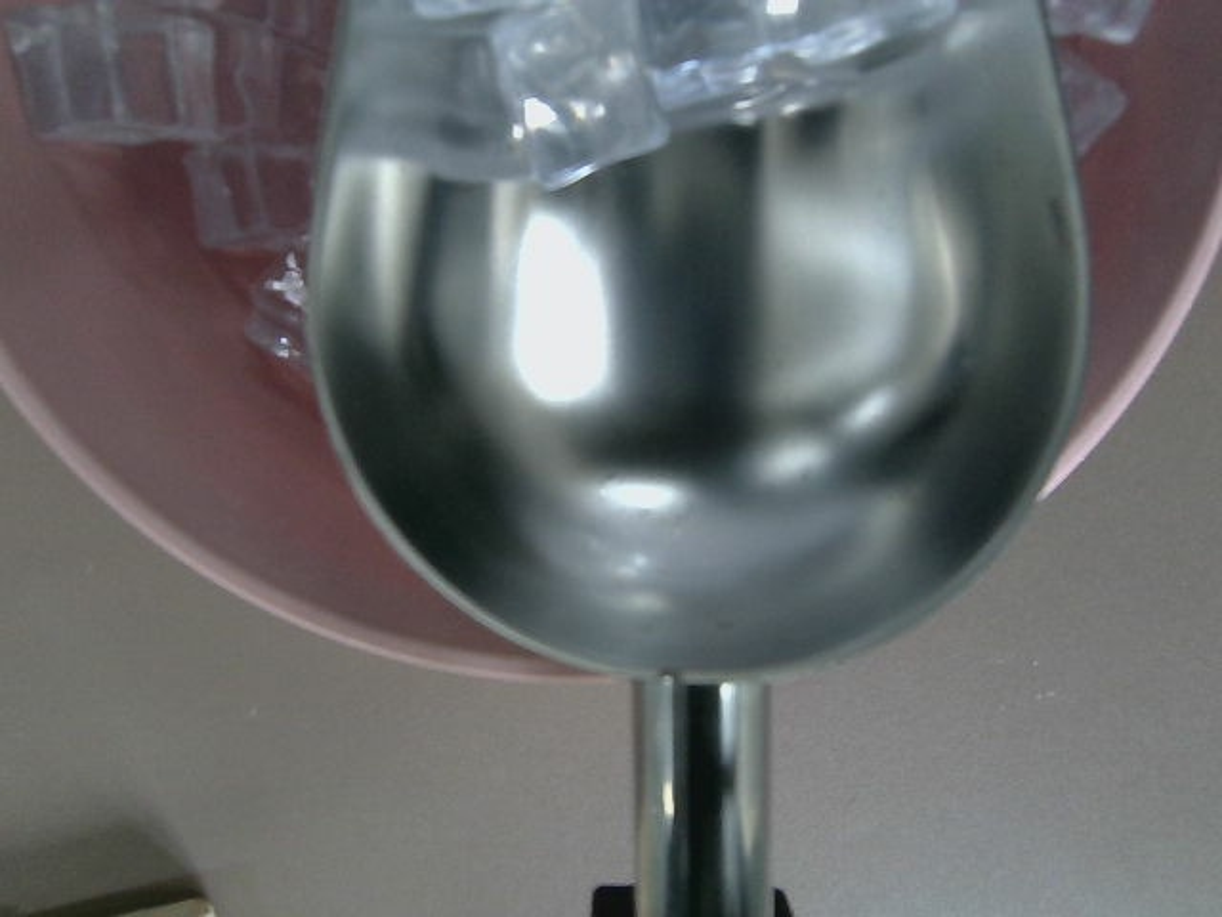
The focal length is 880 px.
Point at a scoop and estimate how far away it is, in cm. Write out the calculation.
Pixel: (697, 411)
Opposite edges: (343, 463), (1052, 456)
Apparent size = sqrt((1052 - 343)^2 + (463 - 456)^2) = 709 px
Actual size ≈ 9.9 cm
Depth = focal length * actual size / apparent size = 880 * 9.9 / 709 = 12.3 cm
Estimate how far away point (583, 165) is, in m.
0.12
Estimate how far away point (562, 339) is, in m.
0.12
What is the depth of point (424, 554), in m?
0.12
